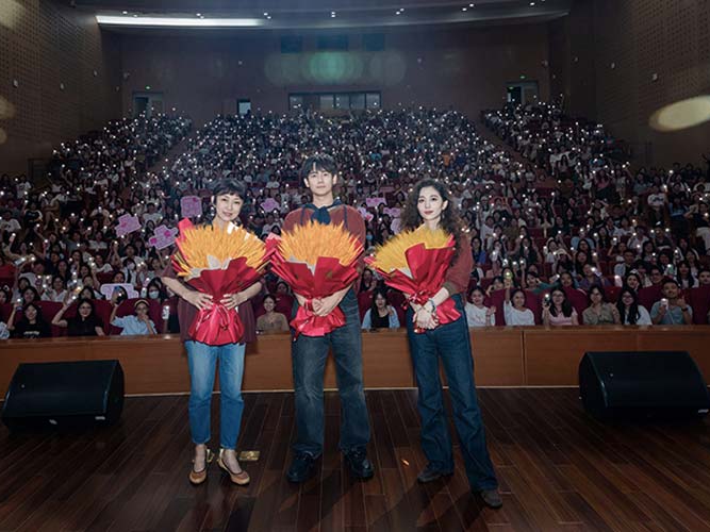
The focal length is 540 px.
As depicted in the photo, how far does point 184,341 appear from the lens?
263 centimetres

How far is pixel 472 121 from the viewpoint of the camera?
73.1ft

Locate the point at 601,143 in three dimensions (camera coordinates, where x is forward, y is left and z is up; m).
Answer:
(16.25, -7.12, 3.56)

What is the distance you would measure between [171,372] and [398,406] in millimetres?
1882

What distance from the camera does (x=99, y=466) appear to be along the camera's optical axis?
9.58 feet

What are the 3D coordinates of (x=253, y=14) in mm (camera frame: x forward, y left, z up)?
(19651, 3694, 9168)

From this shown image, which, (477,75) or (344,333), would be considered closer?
(344,333)

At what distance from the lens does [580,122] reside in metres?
19.1

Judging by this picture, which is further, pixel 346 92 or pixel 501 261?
pixel 346 92

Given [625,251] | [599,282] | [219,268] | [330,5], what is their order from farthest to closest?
1. [330,5]
2. [625,251]
3. [599,282]
4. [219,268]

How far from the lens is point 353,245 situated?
94.5 inches

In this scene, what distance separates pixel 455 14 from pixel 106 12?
12436 millimetres

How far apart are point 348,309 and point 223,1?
64.0 feet

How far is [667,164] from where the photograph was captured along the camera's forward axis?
14.9m

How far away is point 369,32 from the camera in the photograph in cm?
2272

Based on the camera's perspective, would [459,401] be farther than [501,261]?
No

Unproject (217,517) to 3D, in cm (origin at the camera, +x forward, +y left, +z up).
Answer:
(238, 61, -112)

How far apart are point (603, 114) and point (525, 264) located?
1339cm

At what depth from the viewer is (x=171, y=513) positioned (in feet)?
7.95

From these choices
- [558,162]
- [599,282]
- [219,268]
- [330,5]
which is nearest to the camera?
[219,268]

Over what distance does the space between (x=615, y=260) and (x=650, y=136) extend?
9.78 metres

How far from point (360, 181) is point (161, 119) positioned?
10.5m

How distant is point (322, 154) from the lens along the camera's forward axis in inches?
104
